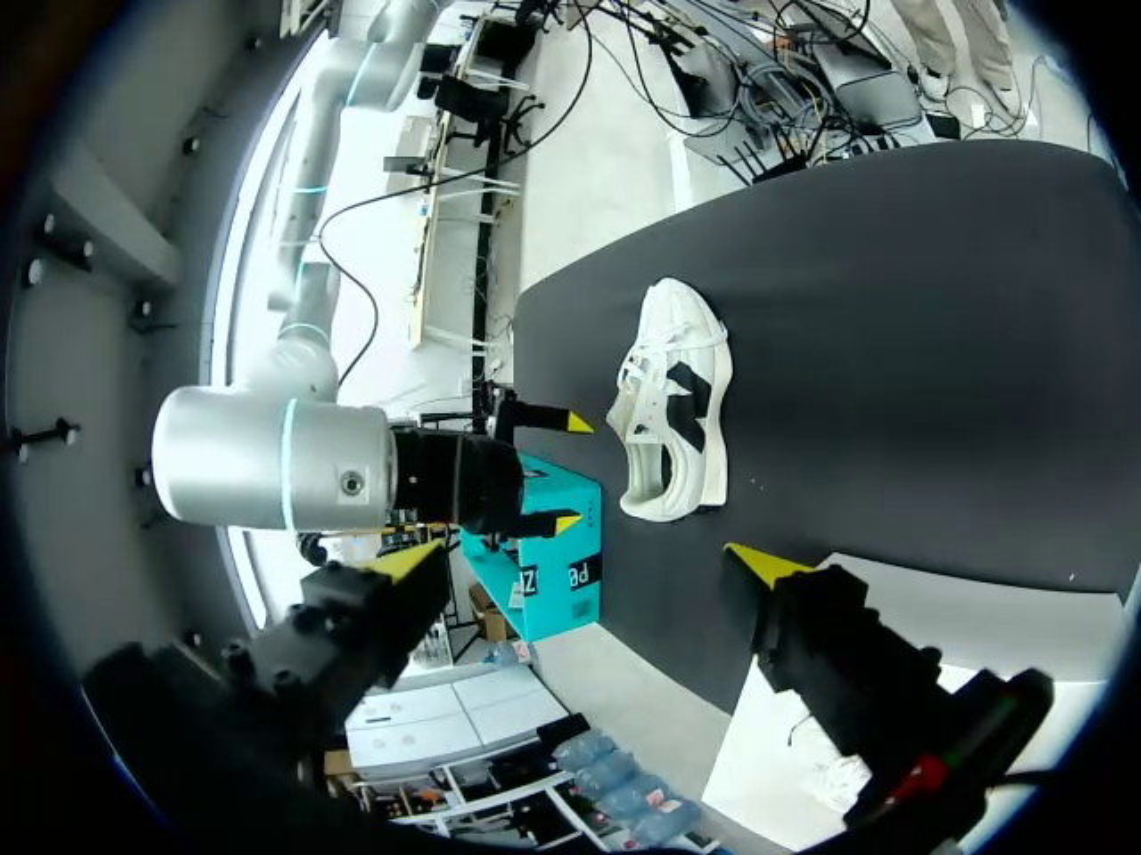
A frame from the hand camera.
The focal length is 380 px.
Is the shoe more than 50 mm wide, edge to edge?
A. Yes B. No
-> A.
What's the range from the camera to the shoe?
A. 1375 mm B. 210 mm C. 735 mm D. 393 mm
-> D.
